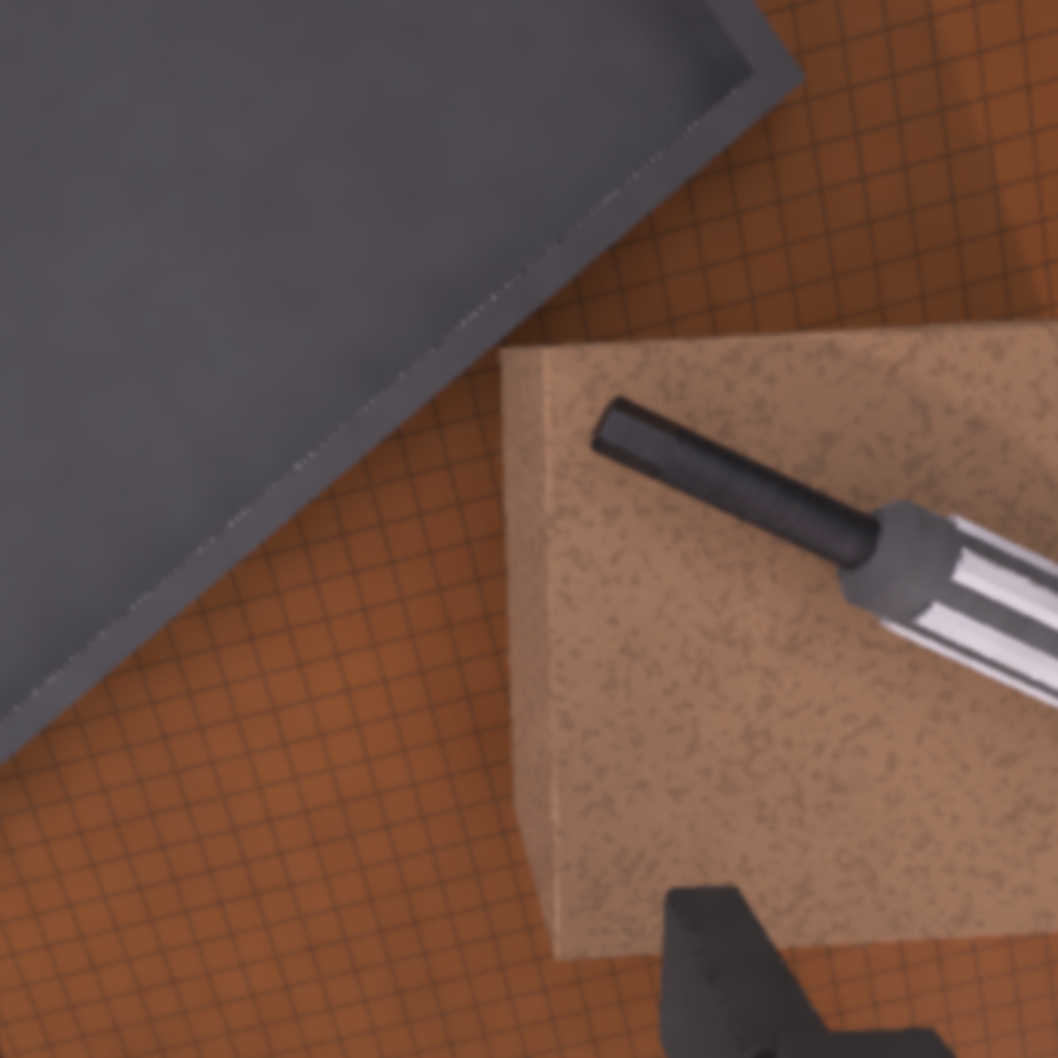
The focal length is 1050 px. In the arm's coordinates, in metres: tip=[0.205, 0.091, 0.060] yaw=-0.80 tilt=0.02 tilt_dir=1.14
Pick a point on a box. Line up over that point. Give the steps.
Box: pixel (839, 717)
Spot straight below the gripper: (352, 732)
Gap right in the image ≈ 0.082 m
Gap up in the image ≈ 0.025 m
Image right, in the arm's axes = (cos(yaw), sin(yaw)) = (cos(-0.80), sin(-0.80)) = (0.697, -0.717)
Image up, in the arm's axes = (-sin(yaw), cos(yaw)) = (0.717, 0.697)
Move = gap right × image right + gap up × image up = 0.082 × (0.697, -0.717) + 0.025 × (0.717, 0.697) = (0.075, -0.041) m
Goal = tip + move = (0.205, 0.091) + (0.075, -0.041) = (0.280, 0.050) m
Length of the move = √(0.075² + (-0.041)²) = 0.085 m
Lined up before the move (within 0.02 m)? 0.085 ≥ 0.02, so no
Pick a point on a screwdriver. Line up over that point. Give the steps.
Screwdriver: pixel (921, 570)
Spot straight below the gripper: (352, 732)
Gap right in the image ≈ 0.084 m
Gap up in the image ≈ 0.052 m
Image right, in the arm's axes = (cos(yaw), sin(yaw)) = (cos(-0.80), sin(-0.80)) = (0.697, -0.717)
Image up, in the arm's axes = (-sin(yaw), cos(yaw)) = (0.717, 0.697)
Move = gap right × image right + gap up × image up = 0.084 × (0.697, -0.717) + 0.052 × (0.717, 0.697) = (0.096, -0.024) m
Goal = tip + move = (0.205, 0.091) + (0.096, -0.024) = (0.301, 0.067) m
Length of the move = √(0.096² + (-0.024)²) = 0.099 m
Lined up before the move (within 0.02 m)? 0.099 ≥ 0.02, so no
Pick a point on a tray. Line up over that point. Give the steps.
Tray: pixel (59, 200)
Spot straight below the gripper: (352, 732)
Gap right in the image ≈ -0.053 m
Gap up in the image ≈ 0.114 m
Image right, in the arm's axes = (cos(yaw), sin(yaw)) = (cos(-0.80), sin(-0.80)) = (0.697, -0.717)
Image up, in the arm's axes = (-sin(yaw), cos(yaw)) = (0.717, 0.697)
Move = gap right × image right + gap up × image up = -0.053 × (0.697, -0.717) + 0.114 × (0.717, 0.697) = (0.045, 0.117) m
Goal = tip + move = (0.205, 0.091) + (0.045, 0.117) = (0.250, 0.208) m
Length of the move = √(0.045² + 0.117²) = 0.125 m
Lined up before the move (within 0.02 m)? 0.125 ≥ 0.02, so no
